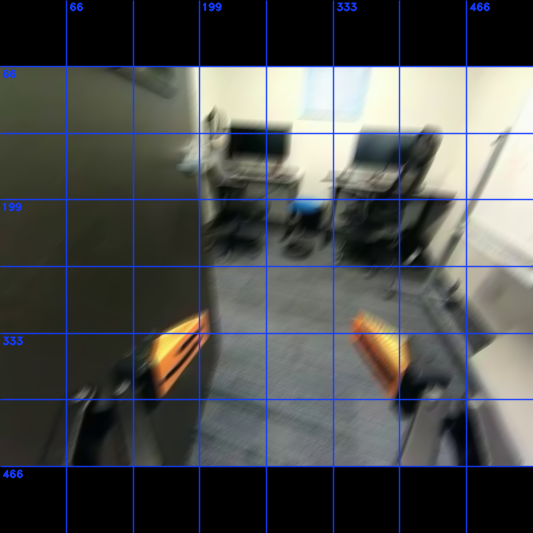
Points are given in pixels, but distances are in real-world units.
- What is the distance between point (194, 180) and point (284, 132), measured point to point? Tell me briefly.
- 7.6 ft
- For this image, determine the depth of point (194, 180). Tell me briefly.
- About 2.1 ft from the camera.
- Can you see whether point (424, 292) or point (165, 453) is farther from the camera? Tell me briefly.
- The more distant is point (424, 292).
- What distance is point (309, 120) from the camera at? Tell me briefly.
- That's 8.2 ft.
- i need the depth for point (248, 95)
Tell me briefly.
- About 8.3 ft from the camera.
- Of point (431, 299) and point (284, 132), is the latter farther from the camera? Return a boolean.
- true
